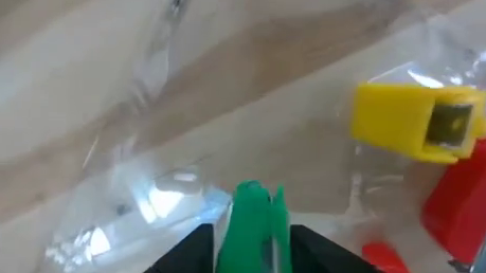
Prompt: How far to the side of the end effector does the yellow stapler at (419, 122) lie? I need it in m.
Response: 0.039 m right.

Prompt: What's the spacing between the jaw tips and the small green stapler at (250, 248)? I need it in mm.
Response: 10 mm.

